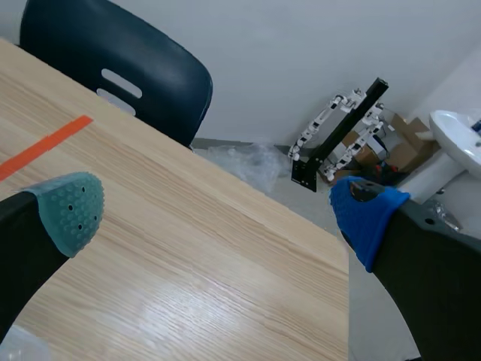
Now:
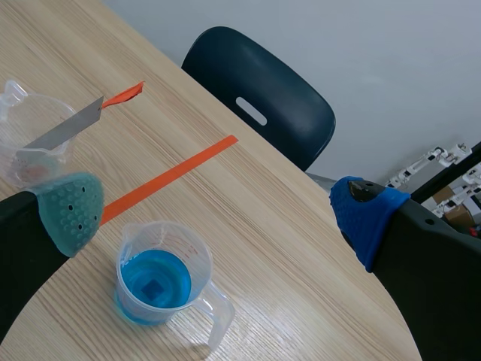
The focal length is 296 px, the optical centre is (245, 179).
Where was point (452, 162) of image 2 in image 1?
[352, 108]
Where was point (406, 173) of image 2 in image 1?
[314, 124]
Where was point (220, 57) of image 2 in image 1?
[65, 21]
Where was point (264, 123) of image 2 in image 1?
[139, 96]
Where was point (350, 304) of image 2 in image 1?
[239, 279]
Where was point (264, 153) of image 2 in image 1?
[129, 130]
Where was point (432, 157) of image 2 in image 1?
[334, 105]
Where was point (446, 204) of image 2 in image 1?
[353, 148]
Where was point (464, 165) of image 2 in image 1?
[361, 108]
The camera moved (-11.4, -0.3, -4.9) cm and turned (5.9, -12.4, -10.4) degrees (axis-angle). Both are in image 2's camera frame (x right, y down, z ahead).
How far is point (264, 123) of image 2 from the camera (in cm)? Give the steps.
In image 1: (139, 96)
Lens distortion: small
With the camera's turn undone = (139, 96) rotated by (-5.9, 12.4, 10.4) degrees = (221, 120)
Shift in x = 221 - 264 = -43 px
Pixels from centre = 221 - 245 = -24 px
Depth = (focal length * move right - pixels from centre * move ahead) / shift = (296 * (-11.4) - (-24) * (-4.9)) / (-43) = (-3374.4 - 117.6) / (-43) = -3492 / (-43) = 81.2 cm
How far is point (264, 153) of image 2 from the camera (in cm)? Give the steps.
In image 1: (129, 130)
Lens distortion: small
With the camera's turn undone = (129, 130) rotated by (-5.9, 12.4, 10.4) degrees = (206, 150)
Shift in x = 206 - 264 = -58 px
Pixels from centre = 206 - 245 = -39 px
Depth = (focal length * move right - pixels from centre * move ahead) / shift = (296 * (-11.4) - (-39) * (-4.9)) / (-58) = (-3374.4 - 191.1) / (-58) = -3565.5 / (-58) = 61.5 cm
